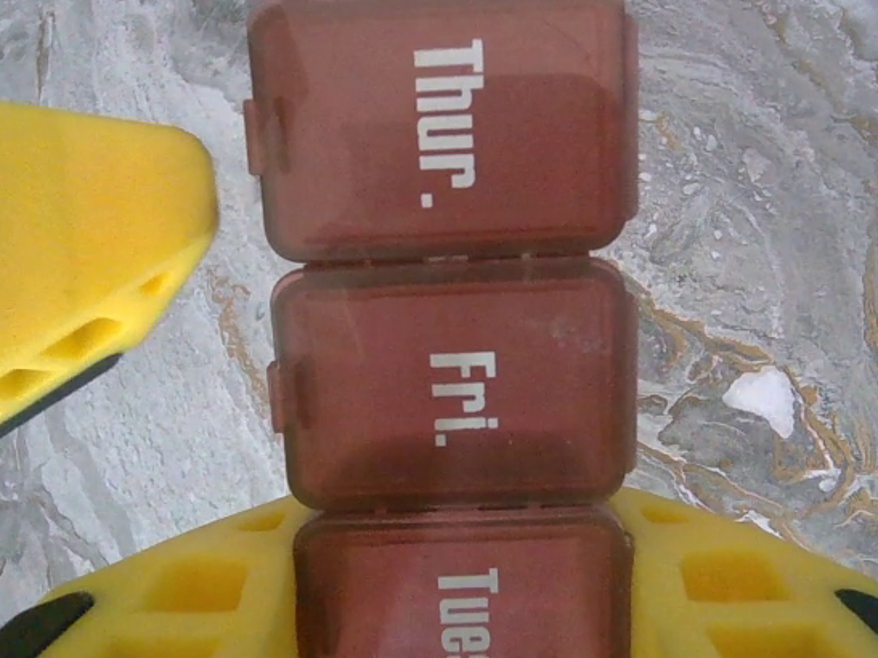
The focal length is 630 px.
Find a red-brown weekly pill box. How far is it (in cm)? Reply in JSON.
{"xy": [450, 382], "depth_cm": 6.8}
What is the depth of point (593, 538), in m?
0.070
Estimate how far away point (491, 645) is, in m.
0.073
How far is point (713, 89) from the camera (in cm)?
21.6
